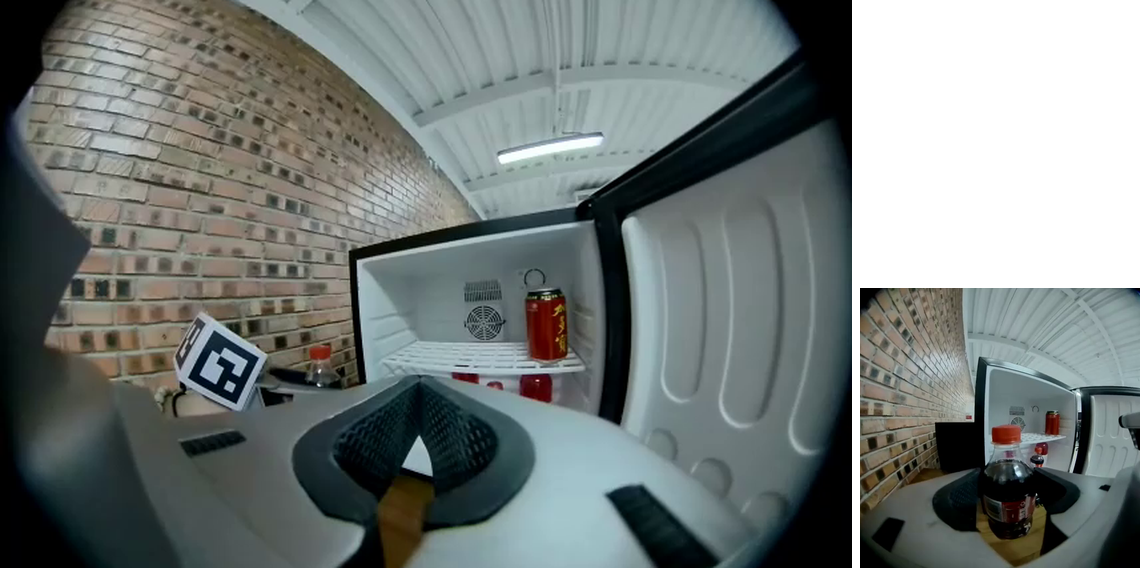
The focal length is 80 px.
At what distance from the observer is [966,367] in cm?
149.3

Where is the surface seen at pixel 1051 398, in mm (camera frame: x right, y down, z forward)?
(260, -149, 358)

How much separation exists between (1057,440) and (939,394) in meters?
0.98

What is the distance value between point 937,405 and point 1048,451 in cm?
94.3

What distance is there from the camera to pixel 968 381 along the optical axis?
75.53 inches

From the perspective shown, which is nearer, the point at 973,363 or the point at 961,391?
the point at 961,391

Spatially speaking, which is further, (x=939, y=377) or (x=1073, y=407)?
(x=939, y=377)

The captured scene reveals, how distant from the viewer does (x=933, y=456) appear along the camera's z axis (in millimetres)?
570

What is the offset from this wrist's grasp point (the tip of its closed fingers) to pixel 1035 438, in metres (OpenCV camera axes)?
(0.127, -0.011, 0.200)

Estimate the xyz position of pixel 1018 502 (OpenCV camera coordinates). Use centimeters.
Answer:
(2.2, 9.5, 8.1)

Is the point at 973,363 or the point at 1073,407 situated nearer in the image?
the point at 1073,407

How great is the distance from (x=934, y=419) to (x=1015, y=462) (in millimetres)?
804

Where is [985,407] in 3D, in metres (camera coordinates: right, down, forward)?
(-0.031, -0.045, 0.173)

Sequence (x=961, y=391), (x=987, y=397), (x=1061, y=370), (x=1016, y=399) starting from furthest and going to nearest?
1. (x=1061, y=370)
2. (x=961, y=391)
3. (x=1016, y=399)
4. (x=987, y=397)

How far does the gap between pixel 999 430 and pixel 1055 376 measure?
3.43 metres

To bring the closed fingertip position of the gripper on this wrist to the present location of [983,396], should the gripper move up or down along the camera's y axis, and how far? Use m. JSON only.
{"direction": "up", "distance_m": 0.119}

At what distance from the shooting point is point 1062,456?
1.082 feet

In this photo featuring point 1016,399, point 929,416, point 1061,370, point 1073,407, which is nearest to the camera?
point 1073,407

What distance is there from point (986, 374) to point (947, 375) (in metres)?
0.92

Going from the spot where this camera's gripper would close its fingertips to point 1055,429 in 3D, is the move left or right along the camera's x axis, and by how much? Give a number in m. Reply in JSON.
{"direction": "right", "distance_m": 0.229}

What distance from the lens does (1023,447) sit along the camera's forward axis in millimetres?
448

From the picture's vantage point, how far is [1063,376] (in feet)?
7.04

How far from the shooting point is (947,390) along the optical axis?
81.8 cm

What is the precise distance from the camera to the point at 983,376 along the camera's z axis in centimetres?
16.3

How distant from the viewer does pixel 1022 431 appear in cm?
42.8

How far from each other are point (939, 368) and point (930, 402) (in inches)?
12.68

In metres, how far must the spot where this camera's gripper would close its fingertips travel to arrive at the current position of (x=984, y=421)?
0.10
